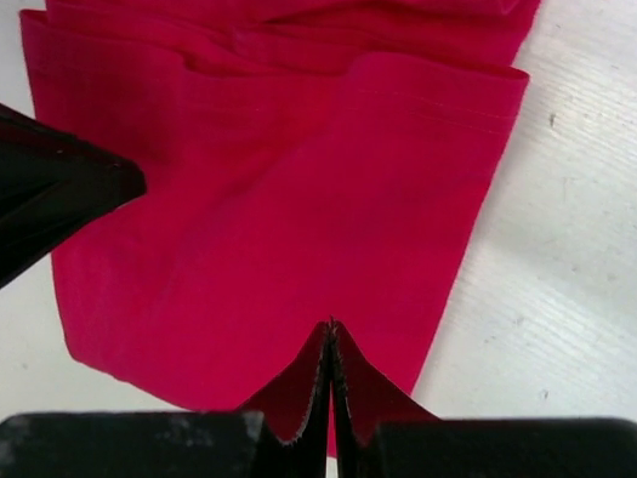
Please compute the straight-line distance between the spot at <610, 97> and the spot at <584, 359>.
[A] 16.3 cm [B] 11.6 cm
Answer: B
Need depth of the spot at <626, 33> from the camera.
[A] 17.6 cm [B] 35.0 cm
Answer: A
How much extra distance from the camera does the spot at <546, 318> have compared with the spot at <492, 443>?
[A] 10.2 cm [B] 5.7 cm [C] 32.9 cm [D] 18.3 cm
Answer: D
Is the camera more than 50 cm away from the spot at <584, 359>?
[A] No [B] Yes
Answer: A
Depth check: is the spot at <610, 97> in front of the spot at <528, 269> from the camera's point of view?
[A] No [B] Yes
Answer: B
Estimate depth: the spot at <85, 43>.
[A] 29.4 cm [B] 19.5 cm
Answer: B
